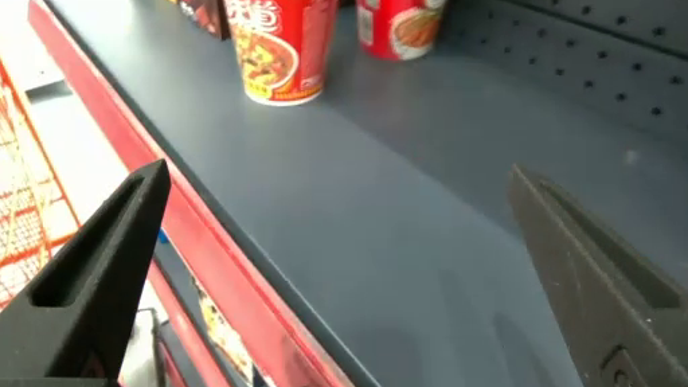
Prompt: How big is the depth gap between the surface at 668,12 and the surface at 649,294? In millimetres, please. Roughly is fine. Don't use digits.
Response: two hundred thirty-seven millimetres

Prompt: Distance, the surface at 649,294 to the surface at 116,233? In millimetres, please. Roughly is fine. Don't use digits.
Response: one hundred six millimetres

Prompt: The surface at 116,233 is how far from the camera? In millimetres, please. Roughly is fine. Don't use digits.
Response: eighty-nine millimetres

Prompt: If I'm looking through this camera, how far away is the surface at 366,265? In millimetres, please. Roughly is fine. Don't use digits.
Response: two hundred sixty-two millimetres

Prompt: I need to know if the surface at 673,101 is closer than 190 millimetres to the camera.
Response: no

